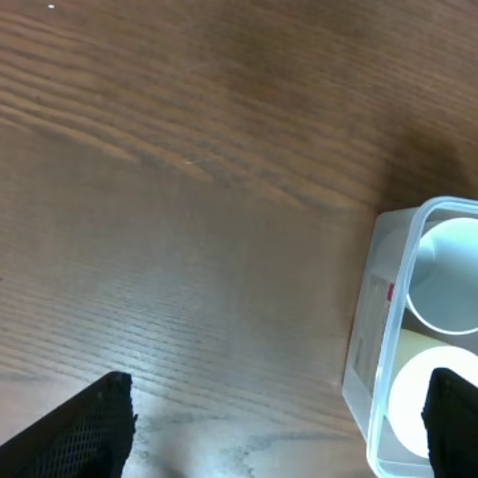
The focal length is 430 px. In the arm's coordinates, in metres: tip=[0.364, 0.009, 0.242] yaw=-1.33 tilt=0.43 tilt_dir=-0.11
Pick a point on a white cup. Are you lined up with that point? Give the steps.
White cup: pixel (466, 271)
Where the gripper would land: (219, 264)
Gap right in the picture ≈ 0.181 m
Gap up in the picture ≈ 0.000 m
Picture right, in the arm's axes = (cos(yaw), sin(yaw)) = (cos(-1.33), sin(-1.33)) = (0.238, -0.971)
Picture up, in the arm's axes = (-sin(yaw), cos(yaw)) = (0.971, 0.238)
Move = gap right × picture right + gap up × picture up = 0.181 × (0.238, -0.971) + 0.000 × (0.971, 0.238) = (0.043, -0.176) m
Target = tip + move = (0.364, 0.009) + (0.043, -0.176) = (0.407, -0.167) m
Length of the move = √(0.043² + (-0.176)²) = 0.181 m
Lined up (within 0.02 m)? 0.181 ≥ 0.02, so no
